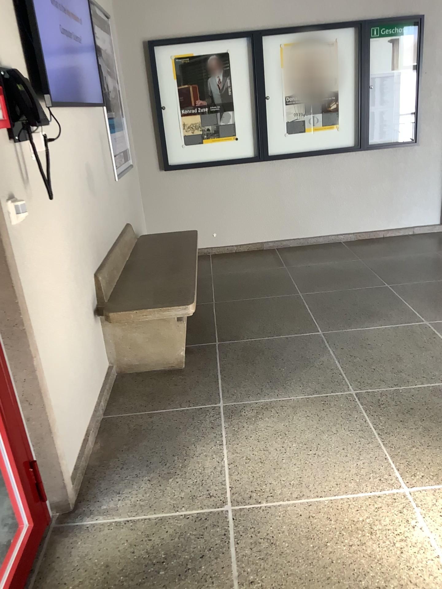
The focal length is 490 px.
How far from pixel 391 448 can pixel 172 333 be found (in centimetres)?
131

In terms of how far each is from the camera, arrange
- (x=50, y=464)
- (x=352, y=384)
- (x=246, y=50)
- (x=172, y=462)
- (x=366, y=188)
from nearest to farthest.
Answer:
1. (x=50, y=464)
2. (x=172, y=462)
3. (x=352, y=384)
4. (x=246, y=50)
5. (x=366, y=188)

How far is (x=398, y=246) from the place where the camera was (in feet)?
15.4

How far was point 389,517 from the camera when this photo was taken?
1.75 meters

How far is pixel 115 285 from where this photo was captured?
3018 mm

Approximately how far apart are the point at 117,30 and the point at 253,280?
250 centimetres

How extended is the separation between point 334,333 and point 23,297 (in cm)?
203

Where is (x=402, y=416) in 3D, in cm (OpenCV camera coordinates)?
(85, 58, 230)

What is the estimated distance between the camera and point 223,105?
4.57 m

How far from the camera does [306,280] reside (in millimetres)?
4059

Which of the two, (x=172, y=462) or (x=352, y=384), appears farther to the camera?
(x=352, y=384)

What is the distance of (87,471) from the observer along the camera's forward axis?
2.12 metres

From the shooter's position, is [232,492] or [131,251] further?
[131,251]

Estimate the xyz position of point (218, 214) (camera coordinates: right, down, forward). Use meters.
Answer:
(-0.03, -0.79, 4.93)

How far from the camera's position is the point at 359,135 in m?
4.68

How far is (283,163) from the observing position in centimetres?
482

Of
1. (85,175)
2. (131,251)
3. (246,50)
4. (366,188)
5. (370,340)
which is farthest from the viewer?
(366,188)

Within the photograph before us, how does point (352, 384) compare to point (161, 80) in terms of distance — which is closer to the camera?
point (352, 384)

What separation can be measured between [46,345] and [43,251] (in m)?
0.38

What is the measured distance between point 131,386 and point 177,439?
57 centimetres

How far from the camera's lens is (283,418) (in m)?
2.37

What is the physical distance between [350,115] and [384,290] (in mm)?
1879

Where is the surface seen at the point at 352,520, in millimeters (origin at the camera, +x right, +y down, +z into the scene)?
(466, 813, 1757)
